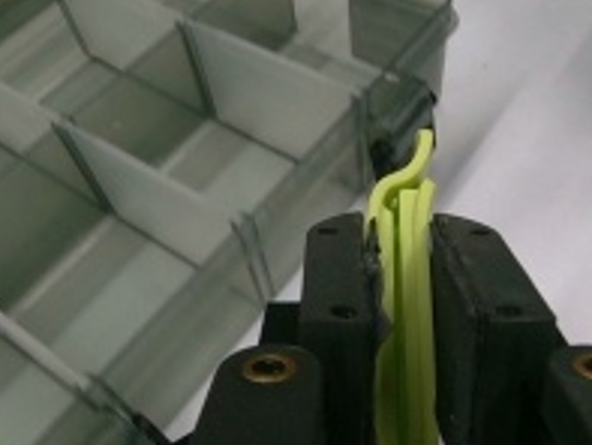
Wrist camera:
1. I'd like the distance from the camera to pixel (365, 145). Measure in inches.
7.1 in.
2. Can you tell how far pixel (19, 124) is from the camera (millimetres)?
208 mm.
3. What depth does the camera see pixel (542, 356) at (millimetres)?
76 mm.
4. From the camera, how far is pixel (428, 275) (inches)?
3.8 in.
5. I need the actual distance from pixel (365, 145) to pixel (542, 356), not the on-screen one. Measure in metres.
0.113 m.
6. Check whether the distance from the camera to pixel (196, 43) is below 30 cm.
Yep.
